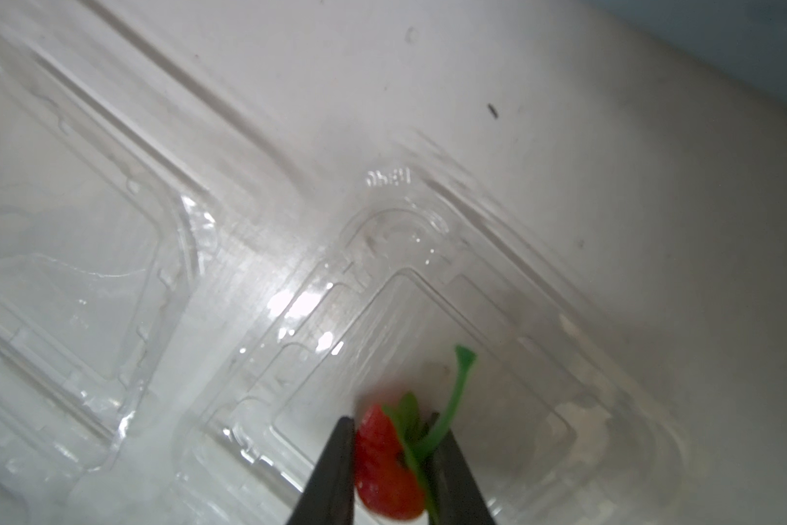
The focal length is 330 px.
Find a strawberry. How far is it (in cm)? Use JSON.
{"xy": [395, 444], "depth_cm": 8.5}
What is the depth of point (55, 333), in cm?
10.5
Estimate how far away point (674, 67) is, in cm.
7.4
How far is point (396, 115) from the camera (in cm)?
8.4
